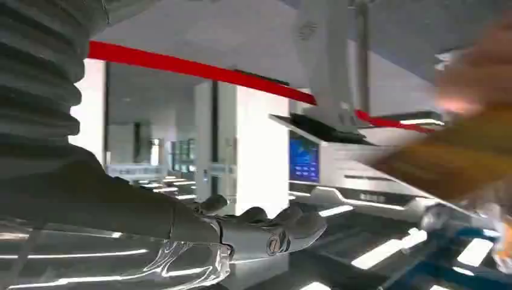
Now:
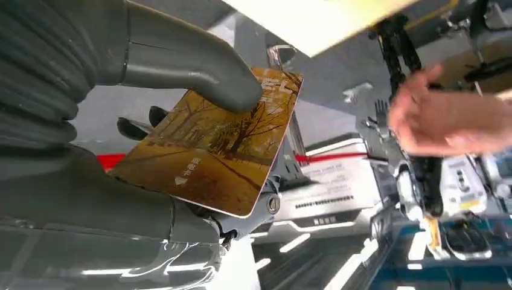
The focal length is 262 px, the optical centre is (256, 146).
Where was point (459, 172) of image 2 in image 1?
out of view
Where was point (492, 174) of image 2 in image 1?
out of view
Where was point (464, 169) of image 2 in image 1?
out of view
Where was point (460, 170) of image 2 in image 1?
out of view
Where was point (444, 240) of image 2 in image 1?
out of view
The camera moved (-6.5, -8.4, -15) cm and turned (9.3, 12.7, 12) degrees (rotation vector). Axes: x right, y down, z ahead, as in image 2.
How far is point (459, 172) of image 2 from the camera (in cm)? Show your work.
In image 1: out of view, so can't triangulate
Depth by eye ≈ 162.3 cm
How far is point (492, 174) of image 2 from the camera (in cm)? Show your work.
In image 1: out of view, so can't triangulate
Depth by eye ≈ 170.4 cm
